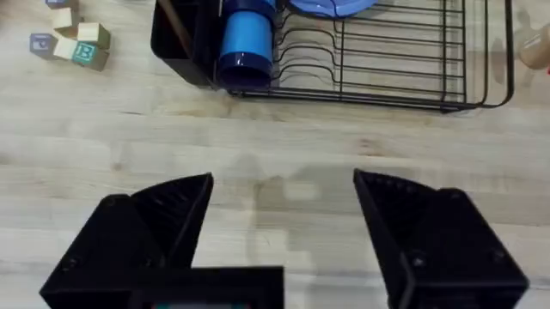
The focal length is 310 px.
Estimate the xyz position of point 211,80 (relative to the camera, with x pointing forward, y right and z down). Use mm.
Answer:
(447, -95, -100)

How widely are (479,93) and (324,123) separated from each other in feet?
0.822

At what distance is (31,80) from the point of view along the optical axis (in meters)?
0.491

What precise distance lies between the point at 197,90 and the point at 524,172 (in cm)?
52.0

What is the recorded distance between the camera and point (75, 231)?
45.9 cm

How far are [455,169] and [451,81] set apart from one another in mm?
141

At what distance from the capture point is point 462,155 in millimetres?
482

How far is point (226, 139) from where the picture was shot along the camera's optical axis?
48.1cm

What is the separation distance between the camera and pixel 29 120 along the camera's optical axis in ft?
1.581

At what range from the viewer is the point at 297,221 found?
0.465 m

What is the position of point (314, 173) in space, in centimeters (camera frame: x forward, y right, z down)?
(47.5, 5.3, 3.6)

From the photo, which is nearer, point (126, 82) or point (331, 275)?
point (331, 275)

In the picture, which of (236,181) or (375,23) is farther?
(375,23)

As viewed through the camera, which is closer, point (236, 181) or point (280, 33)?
point (236, 181)

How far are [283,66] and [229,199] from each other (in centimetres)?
22.4

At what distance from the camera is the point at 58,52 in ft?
1.533

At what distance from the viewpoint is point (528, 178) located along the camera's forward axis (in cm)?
47.8

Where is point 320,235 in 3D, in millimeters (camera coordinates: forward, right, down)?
(462, 62, 126)

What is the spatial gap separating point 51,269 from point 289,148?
38.4cm

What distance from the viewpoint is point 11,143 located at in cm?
47.7

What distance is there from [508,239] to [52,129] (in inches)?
27.81
